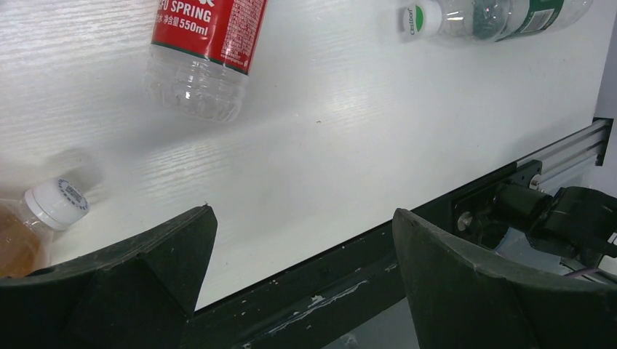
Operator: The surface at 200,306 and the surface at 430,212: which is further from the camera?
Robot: the surface at 430,212
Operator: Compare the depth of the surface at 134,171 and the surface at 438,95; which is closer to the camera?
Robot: the surface at 134,171
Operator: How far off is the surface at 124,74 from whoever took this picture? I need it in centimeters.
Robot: about 21.8 centimetres
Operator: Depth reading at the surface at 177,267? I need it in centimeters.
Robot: about 10.9 centimetres
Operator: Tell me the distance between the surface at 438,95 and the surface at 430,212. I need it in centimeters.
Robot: about 15.2 centimetres
